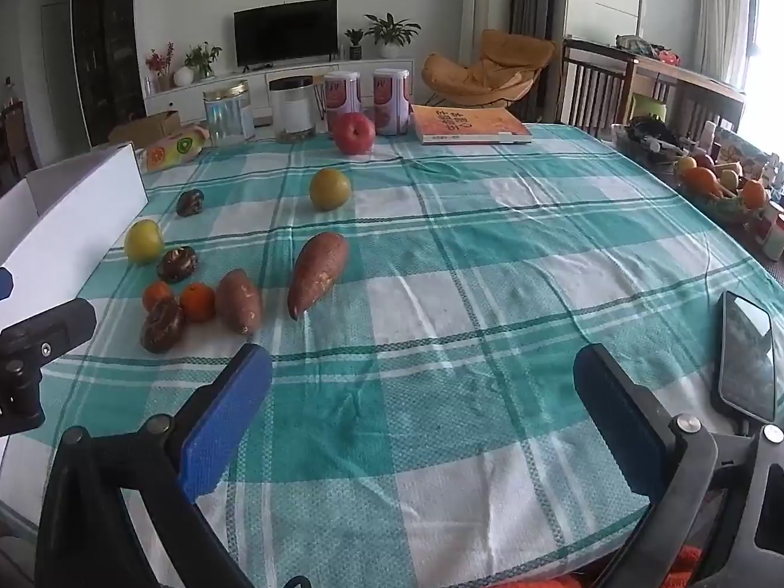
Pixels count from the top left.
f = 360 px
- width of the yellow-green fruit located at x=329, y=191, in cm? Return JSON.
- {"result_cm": 4.9}
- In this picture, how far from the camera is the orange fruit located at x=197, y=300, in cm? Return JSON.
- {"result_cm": 25.3}
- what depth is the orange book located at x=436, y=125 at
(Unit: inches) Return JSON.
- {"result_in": 24.7}
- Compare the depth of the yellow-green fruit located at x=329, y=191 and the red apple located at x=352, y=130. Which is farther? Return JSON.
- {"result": "red apple"}
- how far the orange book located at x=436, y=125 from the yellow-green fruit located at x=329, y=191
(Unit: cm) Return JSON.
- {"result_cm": 30.7}
